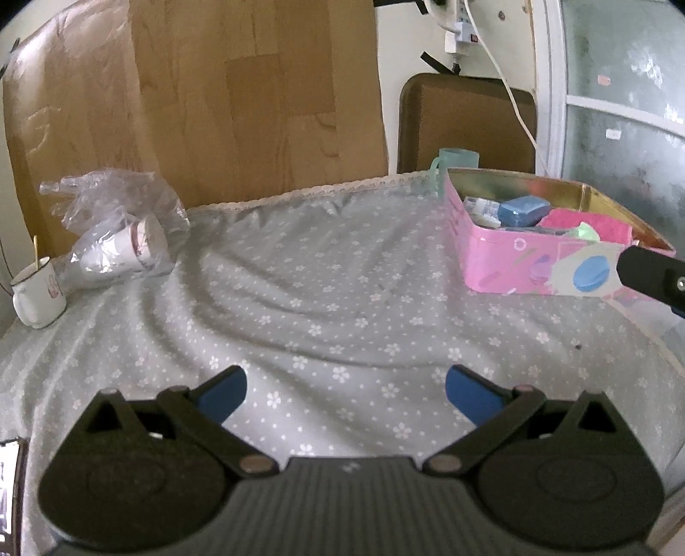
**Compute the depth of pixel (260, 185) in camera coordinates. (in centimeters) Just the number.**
51.8

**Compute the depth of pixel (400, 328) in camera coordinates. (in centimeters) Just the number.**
27.2

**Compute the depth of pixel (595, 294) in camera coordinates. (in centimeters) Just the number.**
27.7

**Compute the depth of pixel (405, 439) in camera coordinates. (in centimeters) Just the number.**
18.1

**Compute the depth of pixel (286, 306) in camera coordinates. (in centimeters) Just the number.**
31.6

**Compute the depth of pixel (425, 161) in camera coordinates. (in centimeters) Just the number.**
56.1

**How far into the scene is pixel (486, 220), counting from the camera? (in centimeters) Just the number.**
44.1

